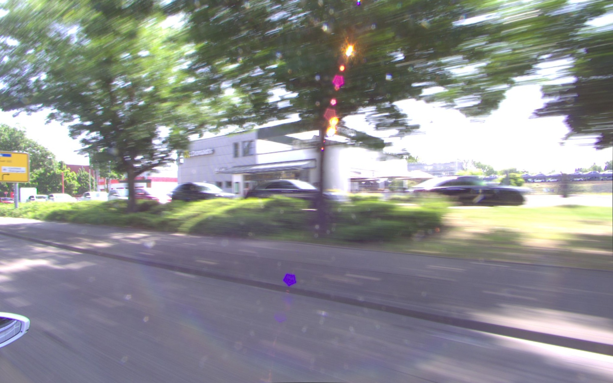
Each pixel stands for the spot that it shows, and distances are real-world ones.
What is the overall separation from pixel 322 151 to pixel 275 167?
21.0m

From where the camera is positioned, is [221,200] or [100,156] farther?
[100,156]

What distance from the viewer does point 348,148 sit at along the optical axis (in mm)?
10226

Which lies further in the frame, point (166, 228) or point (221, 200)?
point (221, 200)

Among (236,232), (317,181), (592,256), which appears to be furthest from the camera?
(236,232)

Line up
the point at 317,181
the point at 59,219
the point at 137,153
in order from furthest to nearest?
1. the point at 59,219
2. the point at 137,153
3. the point at 317,181

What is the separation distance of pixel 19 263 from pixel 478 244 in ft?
37.2

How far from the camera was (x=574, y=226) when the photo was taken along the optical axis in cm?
898

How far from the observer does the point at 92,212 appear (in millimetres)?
17669

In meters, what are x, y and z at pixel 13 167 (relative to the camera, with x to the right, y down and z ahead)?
(-23.24, -2.27, 24.82)

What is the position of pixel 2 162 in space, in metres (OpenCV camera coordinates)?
(-23.64, -2.58, 24.33)

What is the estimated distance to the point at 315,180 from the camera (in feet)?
30.9

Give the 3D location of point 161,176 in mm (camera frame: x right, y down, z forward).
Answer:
(-31570, -4288, 68147)

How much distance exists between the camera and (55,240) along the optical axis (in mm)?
10853

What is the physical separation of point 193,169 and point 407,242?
36909 millimetres

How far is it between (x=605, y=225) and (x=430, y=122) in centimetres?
567

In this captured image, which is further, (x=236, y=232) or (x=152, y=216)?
(x=152, y=216)

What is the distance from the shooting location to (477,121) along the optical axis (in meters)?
9.78

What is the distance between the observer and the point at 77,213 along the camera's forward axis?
17.5 m

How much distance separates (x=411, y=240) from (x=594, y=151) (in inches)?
220

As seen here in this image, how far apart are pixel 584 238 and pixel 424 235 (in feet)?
12.5

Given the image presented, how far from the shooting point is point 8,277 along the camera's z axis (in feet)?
20.5

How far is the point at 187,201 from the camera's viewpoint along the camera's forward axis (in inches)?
650
